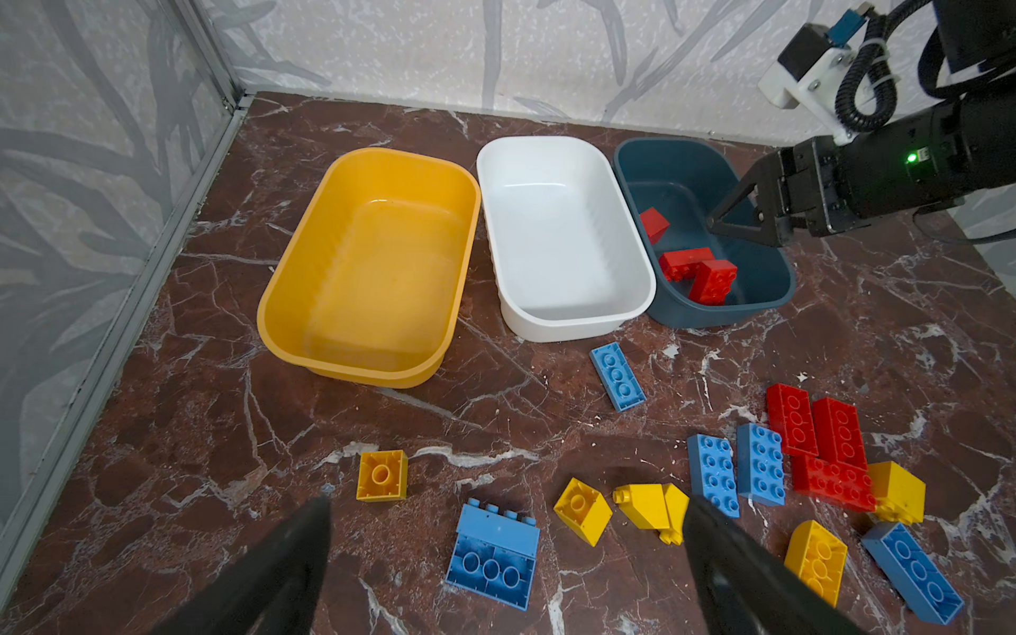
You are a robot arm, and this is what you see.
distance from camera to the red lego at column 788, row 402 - 0.38 m
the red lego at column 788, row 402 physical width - 0.04 m
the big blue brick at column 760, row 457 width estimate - 0.04 m
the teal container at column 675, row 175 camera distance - 0.51 m
